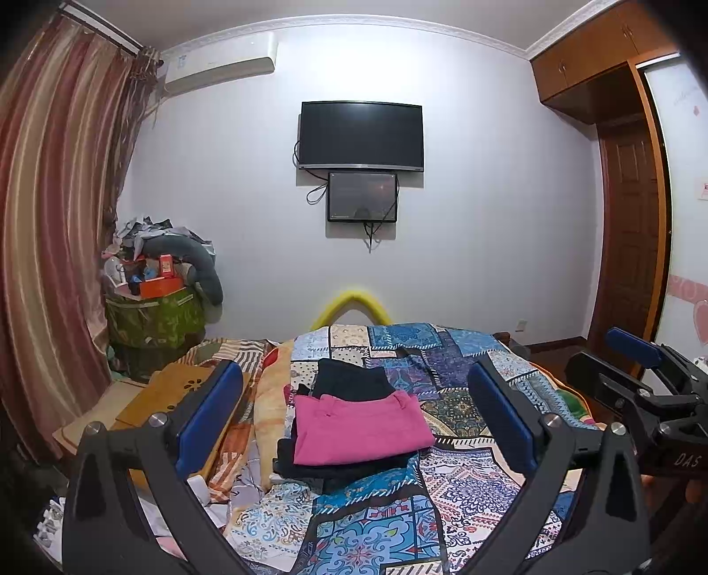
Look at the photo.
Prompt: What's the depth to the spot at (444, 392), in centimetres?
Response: Approximately 63 centimetres.

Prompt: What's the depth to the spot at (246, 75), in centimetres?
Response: Approximately 135 centimetres.

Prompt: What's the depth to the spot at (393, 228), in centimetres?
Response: Approximately 162 centimetres.

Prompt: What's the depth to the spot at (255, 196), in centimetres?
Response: Approximately 155 centimetres.

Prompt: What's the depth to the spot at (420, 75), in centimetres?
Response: Approximately 139 centimetres.

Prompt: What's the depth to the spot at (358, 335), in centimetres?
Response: Approximately 94 centimetres.

